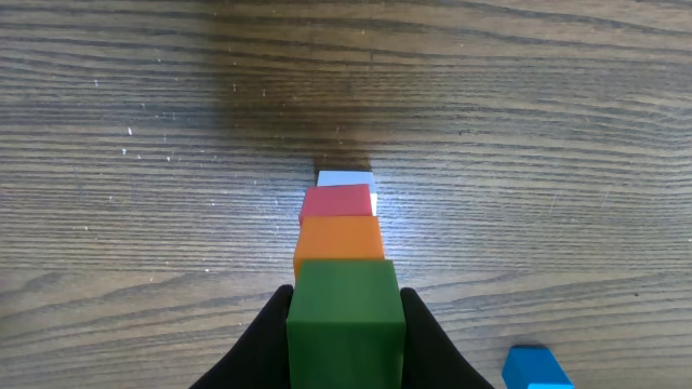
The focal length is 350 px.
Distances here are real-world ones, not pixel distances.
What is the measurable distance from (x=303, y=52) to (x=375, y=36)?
31 millimetres

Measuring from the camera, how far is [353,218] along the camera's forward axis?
0.12 metres

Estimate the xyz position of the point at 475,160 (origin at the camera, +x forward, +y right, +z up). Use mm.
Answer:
(169, 62, 18)

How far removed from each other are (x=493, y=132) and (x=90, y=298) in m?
0.24

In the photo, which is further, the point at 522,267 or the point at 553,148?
the point at 522,267

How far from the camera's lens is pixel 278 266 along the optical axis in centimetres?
19.3

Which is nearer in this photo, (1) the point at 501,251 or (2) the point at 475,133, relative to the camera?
(2) the point at 475,133

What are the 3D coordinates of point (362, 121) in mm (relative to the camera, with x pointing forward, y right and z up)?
(160, 7, 35)

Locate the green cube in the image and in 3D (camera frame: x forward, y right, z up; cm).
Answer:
(345, 313), at (8.0, 0.0, -2.6)

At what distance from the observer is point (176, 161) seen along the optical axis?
0.550 ft

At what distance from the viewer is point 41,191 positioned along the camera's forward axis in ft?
0.57

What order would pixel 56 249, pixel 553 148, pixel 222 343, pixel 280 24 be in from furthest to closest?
1. pixel 222 343
2. pixel 56 249
3. pixel 553 148
4. pixel 280 24

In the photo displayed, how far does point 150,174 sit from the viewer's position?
0.558 feet

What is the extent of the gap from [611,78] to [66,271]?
290 millimetres

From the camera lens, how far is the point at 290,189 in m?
0.17

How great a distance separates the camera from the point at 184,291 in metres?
0.20

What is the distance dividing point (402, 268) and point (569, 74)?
0.399 ft

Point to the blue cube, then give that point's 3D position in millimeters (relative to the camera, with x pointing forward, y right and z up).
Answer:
(536, 366), at (208, 114, -100)

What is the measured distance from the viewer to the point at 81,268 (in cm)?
19.3
